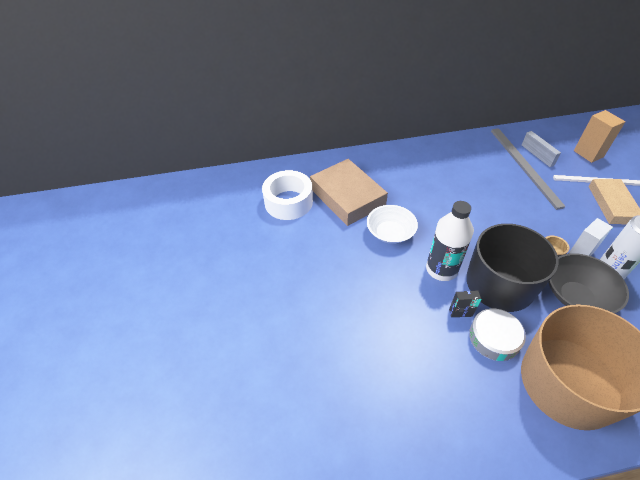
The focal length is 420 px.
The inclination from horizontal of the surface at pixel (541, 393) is 85°.
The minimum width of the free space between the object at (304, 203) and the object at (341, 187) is 1 centimeter.
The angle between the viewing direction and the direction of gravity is 40°.
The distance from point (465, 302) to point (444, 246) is 10 centimeters.
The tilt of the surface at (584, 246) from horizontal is 90°.
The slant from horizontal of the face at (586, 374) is 0°.
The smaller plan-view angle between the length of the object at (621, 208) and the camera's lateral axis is 88°.
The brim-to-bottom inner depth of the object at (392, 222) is 3 centimeters.
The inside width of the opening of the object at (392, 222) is 10 centimeters.
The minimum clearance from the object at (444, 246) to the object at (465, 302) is 6 centimeters.
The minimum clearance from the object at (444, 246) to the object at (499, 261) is 1 centimeter.
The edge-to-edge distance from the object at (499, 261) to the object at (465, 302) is 2 centimeters.
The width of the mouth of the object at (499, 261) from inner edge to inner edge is 13 centimeters.
